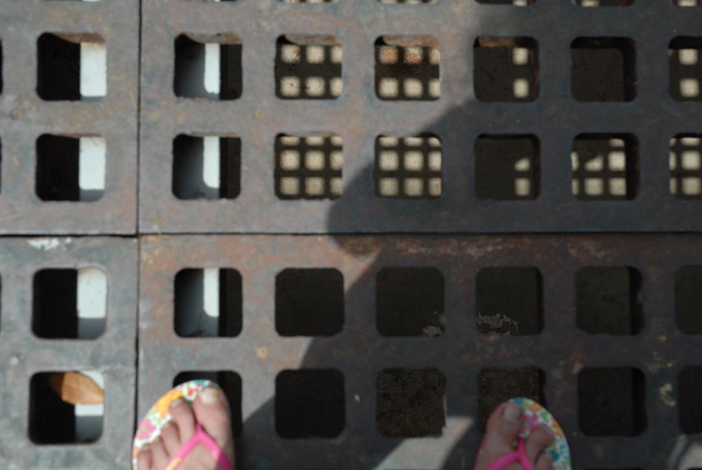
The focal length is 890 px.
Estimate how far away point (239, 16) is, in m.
0.78
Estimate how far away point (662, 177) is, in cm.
79.1
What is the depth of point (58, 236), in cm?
78.1
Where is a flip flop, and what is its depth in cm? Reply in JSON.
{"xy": [165, 417], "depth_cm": 80.4}
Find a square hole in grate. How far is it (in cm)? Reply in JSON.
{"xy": [66, 407], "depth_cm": 83.5}
